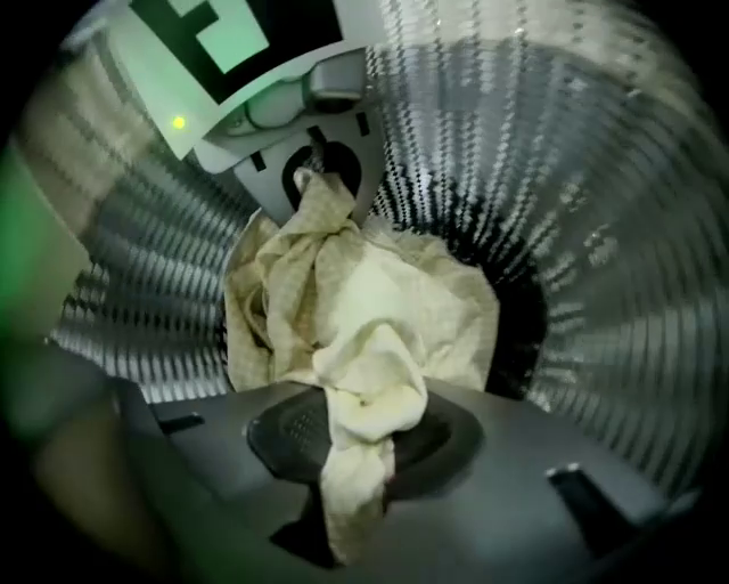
pixel (399, 142) distance from viewpoint: 17.7 cm
